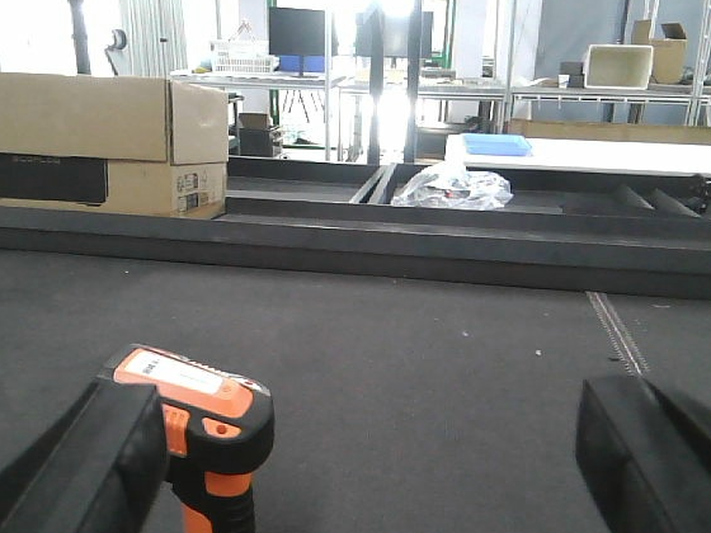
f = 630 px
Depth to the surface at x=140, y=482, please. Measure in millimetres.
About 98 mm.
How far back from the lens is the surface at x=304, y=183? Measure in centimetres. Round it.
194 cm from the camera.
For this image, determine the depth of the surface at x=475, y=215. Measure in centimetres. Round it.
Roughly 122 cm from the viewpoint.
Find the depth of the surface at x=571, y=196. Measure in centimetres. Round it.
About 187 cm from the camera.
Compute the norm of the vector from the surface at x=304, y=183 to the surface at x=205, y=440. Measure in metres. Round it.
Somewhere around 1.63 m.
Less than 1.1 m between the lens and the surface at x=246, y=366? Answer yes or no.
Yes.
